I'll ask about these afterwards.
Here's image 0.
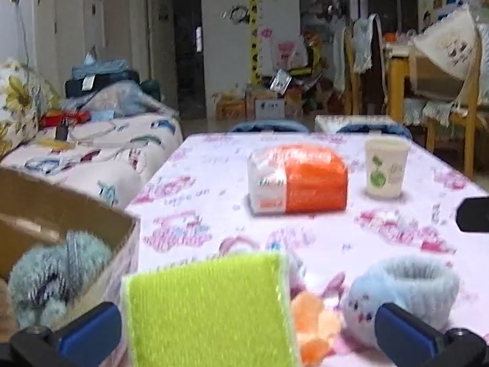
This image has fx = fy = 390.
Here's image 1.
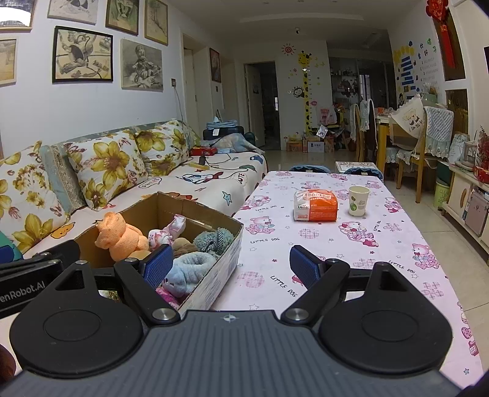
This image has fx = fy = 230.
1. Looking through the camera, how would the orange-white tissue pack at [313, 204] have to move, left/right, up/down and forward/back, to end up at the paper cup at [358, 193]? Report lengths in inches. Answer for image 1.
Right 4.5 inches / up 0.9 inches / back 0.2 inches.
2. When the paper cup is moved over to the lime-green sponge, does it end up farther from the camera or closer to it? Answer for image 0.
Closer.
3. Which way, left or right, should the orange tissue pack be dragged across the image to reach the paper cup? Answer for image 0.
Right.
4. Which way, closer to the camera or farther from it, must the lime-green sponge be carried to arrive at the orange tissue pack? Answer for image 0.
Farther.
